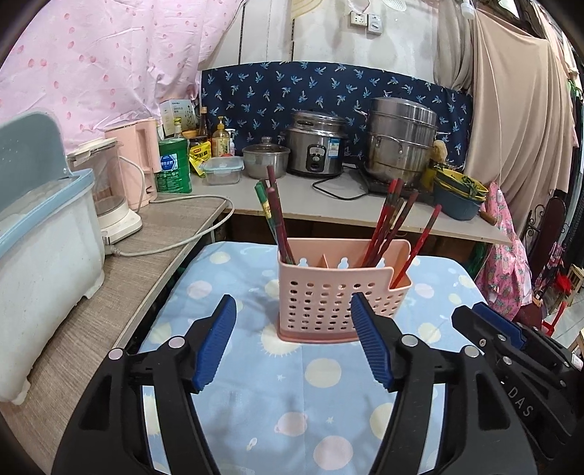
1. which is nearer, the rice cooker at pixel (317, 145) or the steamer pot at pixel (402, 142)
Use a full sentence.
In this photo, of the rice cooker at pixel (317, 145) and the steamer pot at pixel (402, 142), the one closer to the camera is the steamer pot.
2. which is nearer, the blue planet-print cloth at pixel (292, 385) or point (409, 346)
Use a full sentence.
In this photo, of the blue planet-print cloth at pixel (292, 385) and point (409, 346), the one closer to the camera is point (409, 346).
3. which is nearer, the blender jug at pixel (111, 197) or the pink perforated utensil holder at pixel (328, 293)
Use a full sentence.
In this photo, of the blender jug at pixel (111, 197) and the pink perforated utensil holder at pixel (328, 293), the one closer to the camera is the pink perforated utensil holder.
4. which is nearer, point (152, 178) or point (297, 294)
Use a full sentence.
In this photo, of point (152, 178) and point (297, 294), the one closer to the camera is point (297, 294).
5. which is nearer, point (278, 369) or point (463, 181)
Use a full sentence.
In this photo, of point (278, 369) and point (463, 181), the one closer to the camera is point (278, 369).
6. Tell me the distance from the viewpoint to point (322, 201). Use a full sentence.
The z-distance from the camera to point (322, 201) is 69.4 centimetres.
